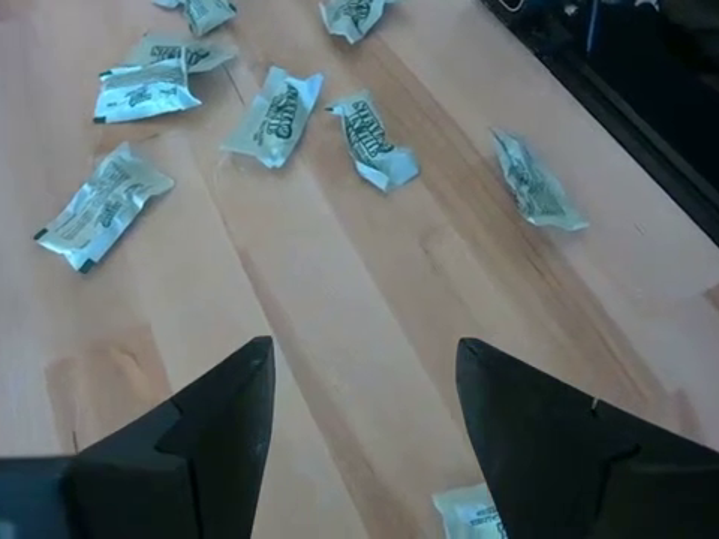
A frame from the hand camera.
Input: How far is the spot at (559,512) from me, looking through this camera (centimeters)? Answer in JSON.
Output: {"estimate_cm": 7.0}
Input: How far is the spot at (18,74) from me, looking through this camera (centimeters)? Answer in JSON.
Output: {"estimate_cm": 24.4}
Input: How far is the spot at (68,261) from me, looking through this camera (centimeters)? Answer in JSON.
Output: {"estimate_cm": 19.7}
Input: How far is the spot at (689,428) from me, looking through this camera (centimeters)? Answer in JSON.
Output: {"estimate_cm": 18.3}
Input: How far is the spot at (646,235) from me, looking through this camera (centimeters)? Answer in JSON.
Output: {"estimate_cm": 21.8}
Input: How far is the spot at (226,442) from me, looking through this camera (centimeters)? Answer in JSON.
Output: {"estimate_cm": 6.7}
